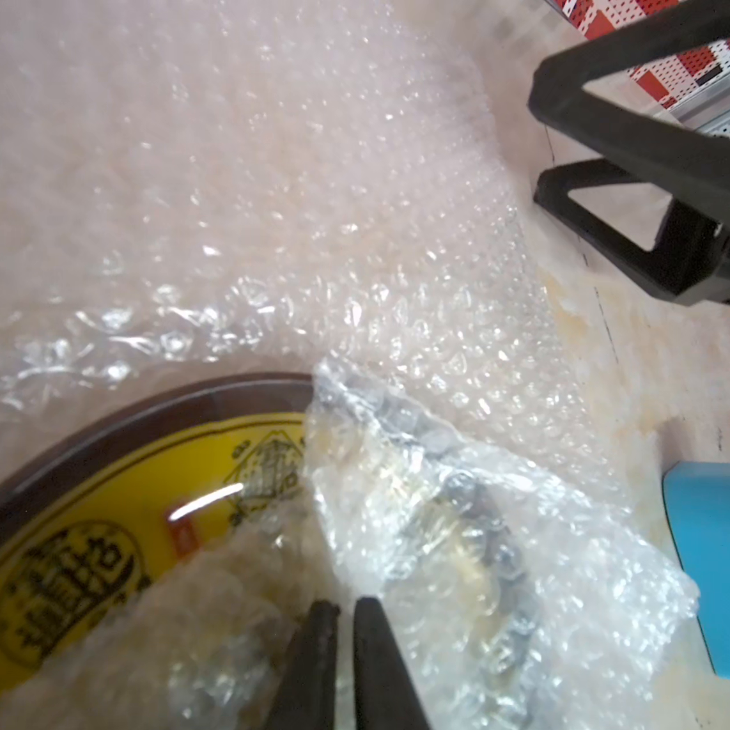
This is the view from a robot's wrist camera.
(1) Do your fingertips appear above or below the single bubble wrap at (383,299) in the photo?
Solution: The fingertips appear below the single bubble wrap at (383,299) in the photo.
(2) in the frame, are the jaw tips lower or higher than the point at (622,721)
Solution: The jaw tips are higher in the frame.
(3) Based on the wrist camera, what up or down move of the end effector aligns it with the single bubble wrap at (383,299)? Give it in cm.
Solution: In the tool frame, the up-or-down offset from the tool line to the single bubble wrap at (383,299) is 4.8 centimeters up.
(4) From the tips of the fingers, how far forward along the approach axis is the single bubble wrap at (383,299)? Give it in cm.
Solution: The remaining forward travel before the fingers are even with the single bubble wrap at (383,299) is 6.8 centimeters.
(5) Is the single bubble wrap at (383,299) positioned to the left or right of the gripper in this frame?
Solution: In this image, the single bubble wrap at (383,299) sits on the gripper's right.
